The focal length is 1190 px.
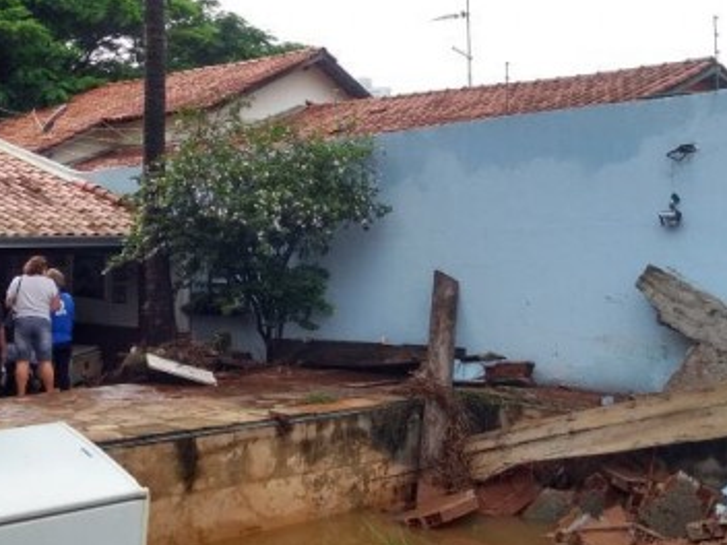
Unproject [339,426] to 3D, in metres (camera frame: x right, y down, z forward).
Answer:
(-0.24, 1.47, 11.58)

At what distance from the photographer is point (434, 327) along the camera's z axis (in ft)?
43.4

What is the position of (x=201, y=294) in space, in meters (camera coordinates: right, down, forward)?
(-2.05, 0.27, 14.87)

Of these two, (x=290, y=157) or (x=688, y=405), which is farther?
(x=290, y=157)

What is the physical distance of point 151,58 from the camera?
13569 millimetres

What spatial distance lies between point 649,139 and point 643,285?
1.44m

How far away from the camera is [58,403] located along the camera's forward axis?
38.1 ft

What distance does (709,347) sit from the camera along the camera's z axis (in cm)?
1140

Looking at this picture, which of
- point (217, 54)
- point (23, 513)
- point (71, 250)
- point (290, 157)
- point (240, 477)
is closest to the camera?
point (23, 513)

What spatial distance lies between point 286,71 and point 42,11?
27.2ft

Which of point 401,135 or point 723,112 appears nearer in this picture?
point 723,112

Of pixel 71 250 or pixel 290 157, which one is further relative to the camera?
pixel 71 250

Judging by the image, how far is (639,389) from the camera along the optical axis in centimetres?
1208

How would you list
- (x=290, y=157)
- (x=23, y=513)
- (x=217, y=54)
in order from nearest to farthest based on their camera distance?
(x=23, y=513) → (x=290, y=157) → (x=217, y=54)

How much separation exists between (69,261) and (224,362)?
421 cm

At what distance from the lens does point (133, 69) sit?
27.3m

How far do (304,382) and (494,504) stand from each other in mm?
2770

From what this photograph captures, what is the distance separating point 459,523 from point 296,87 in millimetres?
12151

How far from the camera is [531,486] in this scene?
38.3ft

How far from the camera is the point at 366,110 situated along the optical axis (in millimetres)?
18501

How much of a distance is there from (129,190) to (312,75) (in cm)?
615

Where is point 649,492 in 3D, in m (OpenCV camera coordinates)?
(2.47, 1.90, 10.86)

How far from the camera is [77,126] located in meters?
20.4
